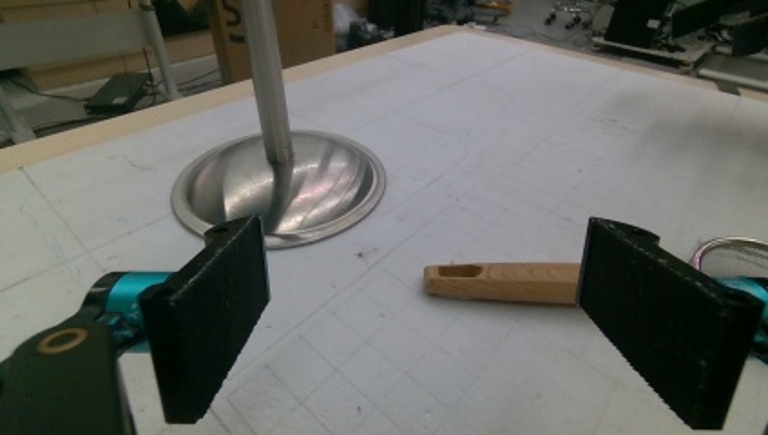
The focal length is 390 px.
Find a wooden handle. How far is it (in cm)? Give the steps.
Position in the image: (540, 283)
Endpoints: (501, 263), (501, 299)
Size in pixels = 299 − 263 = 36 px
Real size ≈ 1.9 cm
Depth = focal length × real size ÷ size in pixels = 390 × 1.9 ÷ 36 = 20.6 cm
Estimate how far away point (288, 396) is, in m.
0.164
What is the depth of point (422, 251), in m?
0.236
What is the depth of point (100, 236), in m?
0.234
